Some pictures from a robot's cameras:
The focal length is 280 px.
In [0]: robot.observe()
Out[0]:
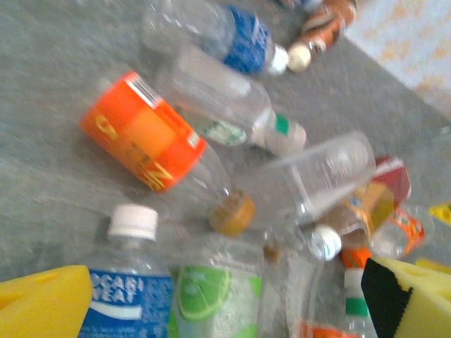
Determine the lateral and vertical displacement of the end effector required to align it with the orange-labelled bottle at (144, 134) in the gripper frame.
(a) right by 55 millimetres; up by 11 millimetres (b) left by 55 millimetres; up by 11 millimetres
(b) left by 55 millimetres; up by 11 millimetres
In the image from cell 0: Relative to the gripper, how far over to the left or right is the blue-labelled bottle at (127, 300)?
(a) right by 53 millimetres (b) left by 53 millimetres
(b) left by 53 millimetres
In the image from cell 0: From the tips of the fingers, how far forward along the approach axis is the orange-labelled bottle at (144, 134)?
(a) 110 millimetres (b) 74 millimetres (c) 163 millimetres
(a) 110 millimetres
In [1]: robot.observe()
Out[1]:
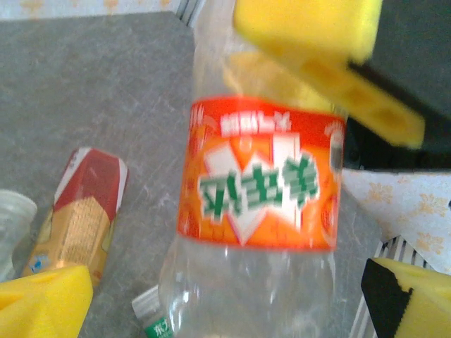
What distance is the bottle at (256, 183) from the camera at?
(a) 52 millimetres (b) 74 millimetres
(b) 74 millimetres
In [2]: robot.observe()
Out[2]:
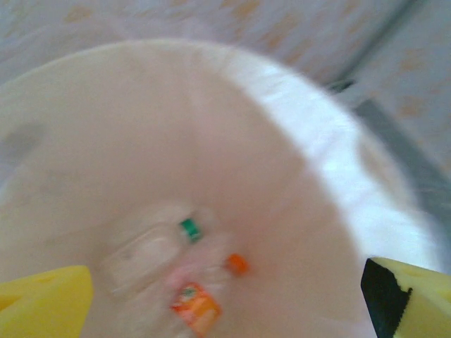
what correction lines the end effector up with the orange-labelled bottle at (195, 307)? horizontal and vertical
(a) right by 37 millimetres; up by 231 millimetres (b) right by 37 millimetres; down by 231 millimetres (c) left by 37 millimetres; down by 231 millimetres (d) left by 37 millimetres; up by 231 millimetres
(c) left by 37 millimetres; down by 231 millimetres
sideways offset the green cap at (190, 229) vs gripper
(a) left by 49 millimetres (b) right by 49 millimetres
(a) left by 49 millimetres
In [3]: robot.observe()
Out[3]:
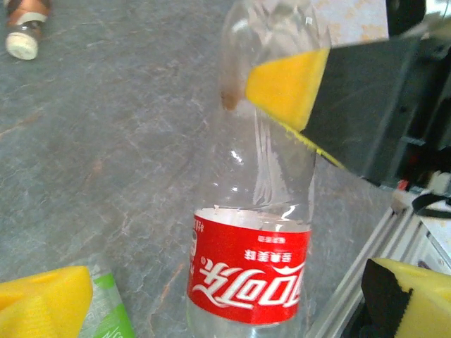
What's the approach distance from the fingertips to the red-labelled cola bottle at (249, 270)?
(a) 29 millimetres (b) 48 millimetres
(a) 29 millimetres
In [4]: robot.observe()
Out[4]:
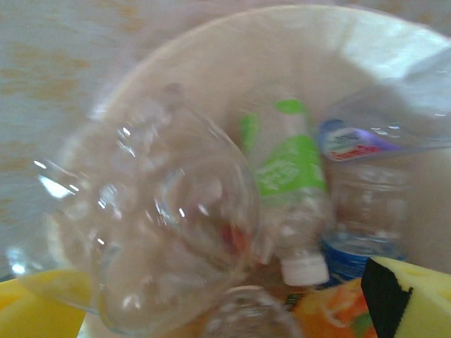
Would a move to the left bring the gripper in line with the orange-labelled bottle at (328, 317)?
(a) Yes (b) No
(b) No
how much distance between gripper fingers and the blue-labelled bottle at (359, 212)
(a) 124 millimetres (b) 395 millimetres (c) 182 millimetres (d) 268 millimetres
(c) 182 millimetres
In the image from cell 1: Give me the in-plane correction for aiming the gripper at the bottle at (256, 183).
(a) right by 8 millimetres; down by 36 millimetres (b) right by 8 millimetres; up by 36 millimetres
(b) right by 8 millimetres; up by 36 millimetres
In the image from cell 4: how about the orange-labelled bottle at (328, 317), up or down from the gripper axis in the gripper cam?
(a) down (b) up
(a) down
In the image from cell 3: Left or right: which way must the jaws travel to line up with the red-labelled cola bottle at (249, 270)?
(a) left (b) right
(b) right
